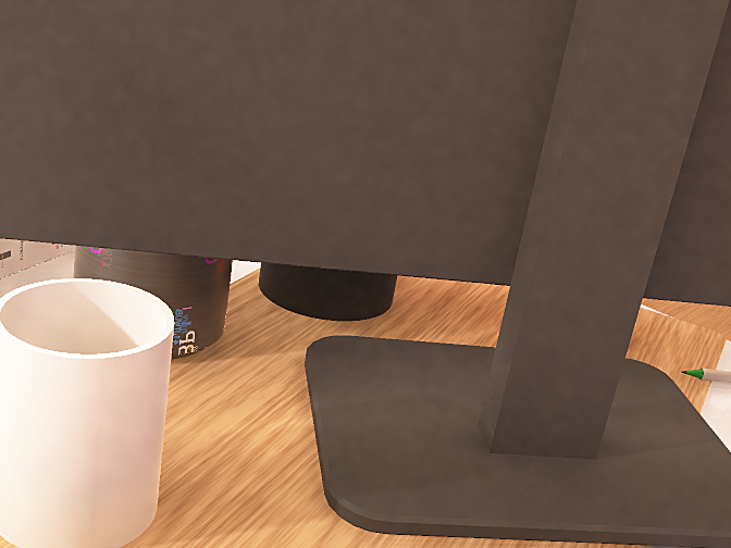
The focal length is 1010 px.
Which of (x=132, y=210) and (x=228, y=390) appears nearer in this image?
(x=132, y=210)

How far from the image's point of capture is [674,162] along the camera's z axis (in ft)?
1.44

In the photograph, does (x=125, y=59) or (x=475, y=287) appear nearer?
(x=125, y=59)

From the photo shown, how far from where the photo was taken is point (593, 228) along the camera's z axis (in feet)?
1.47

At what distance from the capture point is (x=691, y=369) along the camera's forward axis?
63.7 centimetres

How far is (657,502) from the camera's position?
0.47m

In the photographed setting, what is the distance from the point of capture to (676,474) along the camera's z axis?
0.50m

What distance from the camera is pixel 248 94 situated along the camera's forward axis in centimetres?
43.0

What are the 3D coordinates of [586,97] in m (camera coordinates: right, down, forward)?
(0.092, -0.074, 0.423)

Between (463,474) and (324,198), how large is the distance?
14.3 centimetres

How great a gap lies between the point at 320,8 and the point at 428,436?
210 mm

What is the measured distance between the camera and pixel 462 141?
0.45 m

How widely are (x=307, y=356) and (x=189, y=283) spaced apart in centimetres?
7.7

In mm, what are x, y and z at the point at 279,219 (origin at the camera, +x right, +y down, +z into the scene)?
(-39, -25, 455)

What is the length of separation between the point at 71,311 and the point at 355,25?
0.548ft

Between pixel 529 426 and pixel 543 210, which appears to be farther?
pixel 529 426

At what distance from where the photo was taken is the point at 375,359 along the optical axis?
0.56 m

